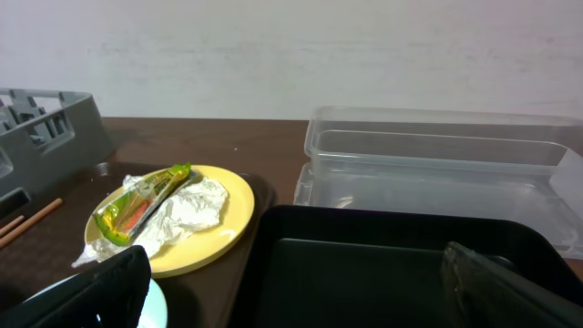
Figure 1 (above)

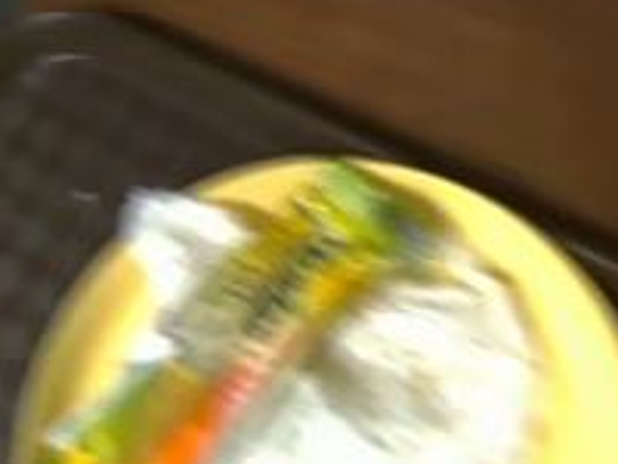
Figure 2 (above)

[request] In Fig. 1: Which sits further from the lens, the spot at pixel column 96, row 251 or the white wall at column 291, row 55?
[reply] the white wall at column 291, row 55
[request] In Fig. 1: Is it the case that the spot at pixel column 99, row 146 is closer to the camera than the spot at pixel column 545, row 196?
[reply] no
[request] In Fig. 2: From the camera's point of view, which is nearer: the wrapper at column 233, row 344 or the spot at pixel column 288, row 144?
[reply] the wrapper at column 233, row 344
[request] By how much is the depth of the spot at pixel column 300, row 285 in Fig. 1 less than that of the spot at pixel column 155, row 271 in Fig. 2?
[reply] 45 millimeters
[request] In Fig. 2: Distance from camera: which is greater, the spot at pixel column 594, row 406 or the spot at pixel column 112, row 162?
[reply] the spot at pixel column 112, row 162
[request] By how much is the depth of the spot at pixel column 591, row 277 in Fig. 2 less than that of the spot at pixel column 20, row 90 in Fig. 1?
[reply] 178 millimeters
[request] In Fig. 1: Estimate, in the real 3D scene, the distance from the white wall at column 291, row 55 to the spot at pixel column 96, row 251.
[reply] roughly 440 millimeters
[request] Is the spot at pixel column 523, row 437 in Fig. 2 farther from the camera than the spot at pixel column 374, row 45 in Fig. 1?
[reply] no
